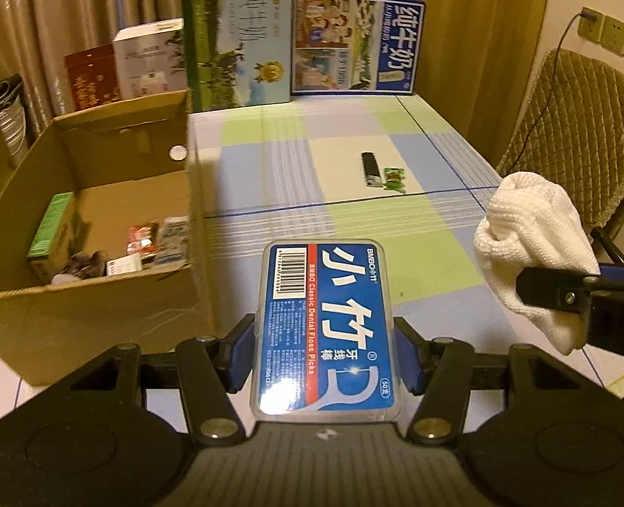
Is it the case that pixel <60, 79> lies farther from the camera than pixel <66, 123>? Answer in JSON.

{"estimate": true}

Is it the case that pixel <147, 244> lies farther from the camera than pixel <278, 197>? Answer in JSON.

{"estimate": false}

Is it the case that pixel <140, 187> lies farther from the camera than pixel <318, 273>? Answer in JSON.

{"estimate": true}

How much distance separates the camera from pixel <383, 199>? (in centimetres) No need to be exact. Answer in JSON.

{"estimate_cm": 49}

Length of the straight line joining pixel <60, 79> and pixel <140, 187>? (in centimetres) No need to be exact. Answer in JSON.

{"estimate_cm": 134}

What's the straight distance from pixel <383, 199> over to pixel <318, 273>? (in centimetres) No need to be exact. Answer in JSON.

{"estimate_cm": 36}

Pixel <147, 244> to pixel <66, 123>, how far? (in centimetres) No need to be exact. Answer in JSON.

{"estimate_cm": 23}

